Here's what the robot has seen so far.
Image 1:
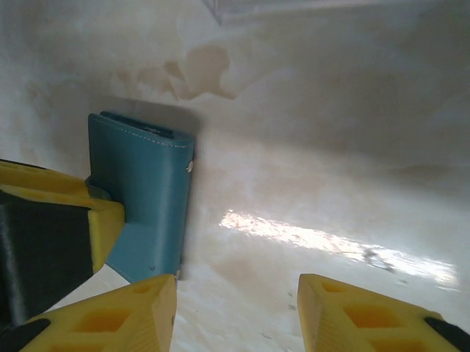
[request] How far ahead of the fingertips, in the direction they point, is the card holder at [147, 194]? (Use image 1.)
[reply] Around 7.3 centimetres
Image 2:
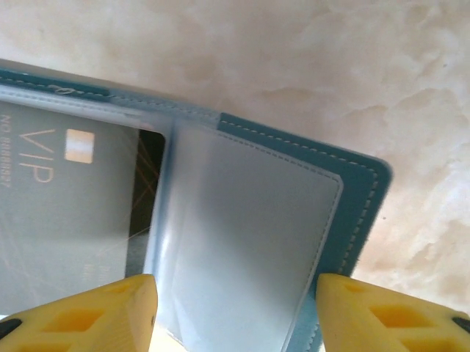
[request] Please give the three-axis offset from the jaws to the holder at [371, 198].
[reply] Right 3.5 centimetres; up 3.5 centimetres; back 0.3 centimetres
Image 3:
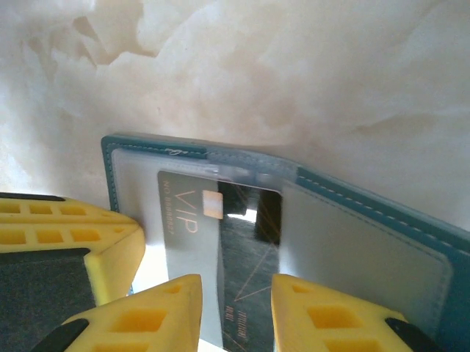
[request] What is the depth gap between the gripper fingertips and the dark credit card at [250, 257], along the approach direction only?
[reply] Around 1.8 centimetres
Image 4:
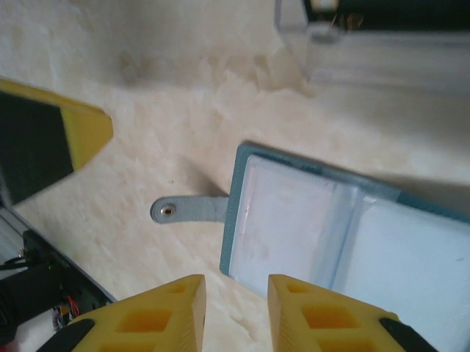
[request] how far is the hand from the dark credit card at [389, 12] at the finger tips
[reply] Around 13.7 centimetres
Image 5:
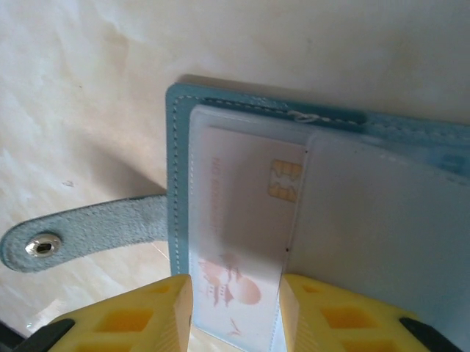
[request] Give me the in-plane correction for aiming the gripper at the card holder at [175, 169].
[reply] Left 2.0 centimetres; up 3.4 centimetres
